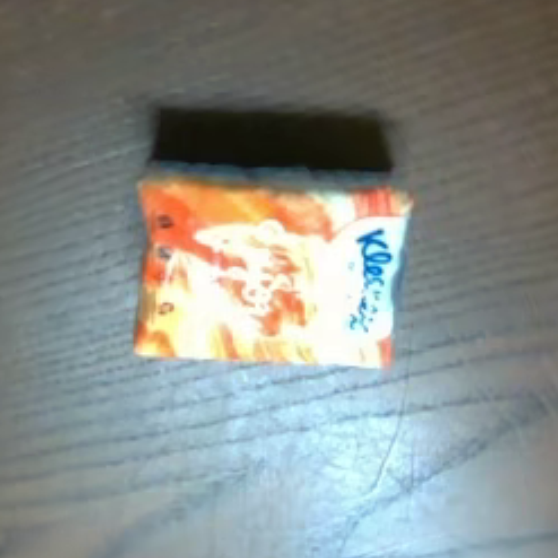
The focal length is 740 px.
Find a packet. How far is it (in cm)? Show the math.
Location: (274, 258)
Endpoints: (145, 264), (396, 278)
Size in pixels = sqrt((396 - 145)^2 + (278 - 264)^2) = 251 px
Actual size: about 6.8 cm
Depth = focal length * actual size / size in pixels = 740 * 6.8 / 251 = 20.0 cm
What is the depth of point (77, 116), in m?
0.21
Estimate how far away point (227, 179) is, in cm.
19.3
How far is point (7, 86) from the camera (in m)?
0.20
